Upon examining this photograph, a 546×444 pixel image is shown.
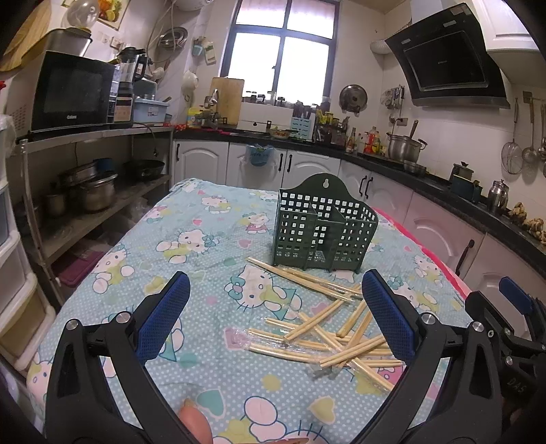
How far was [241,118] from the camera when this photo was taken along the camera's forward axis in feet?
5.977

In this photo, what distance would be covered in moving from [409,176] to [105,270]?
38.77 inches

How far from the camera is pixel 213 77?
1.631 metres

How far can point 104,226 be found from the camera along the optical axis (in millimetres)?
841

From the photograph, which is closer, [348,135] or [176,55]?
[176,55]

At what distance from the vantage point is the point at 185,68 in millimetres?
1357

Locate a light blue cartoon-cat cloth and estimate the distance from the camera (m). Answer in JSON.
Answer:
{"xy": [191, 246], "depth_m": 0.377}

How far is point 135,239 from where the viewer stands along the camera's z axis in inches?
14.08

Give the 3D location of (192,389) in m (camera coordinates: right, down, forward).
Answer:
(-0.078, 0.165, 0.141)

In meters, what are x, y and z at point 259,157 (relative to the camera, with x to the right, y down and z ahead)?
(-0.088, -0.392, 1.326)

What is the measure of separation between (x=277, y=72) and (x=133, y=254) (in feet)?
6.937

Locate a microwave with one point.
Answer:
(72, 92)

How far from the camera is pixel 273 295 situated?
29.4cm

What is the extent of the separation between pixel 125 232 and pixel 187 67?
1439 millimetres

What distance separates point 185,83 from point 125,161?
2.719ft

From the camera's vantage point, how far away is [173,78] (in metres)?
1.342

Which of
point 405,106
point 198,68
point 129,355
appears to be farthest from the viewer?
point 198,68

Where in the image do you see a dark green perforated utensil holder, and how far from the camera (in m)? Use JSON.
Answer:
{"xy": [322, 227], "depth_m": 0.368}

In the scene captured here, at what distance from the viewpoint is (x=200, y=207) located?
0.551 m

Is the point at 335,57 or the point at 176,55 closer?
the point at 176,55
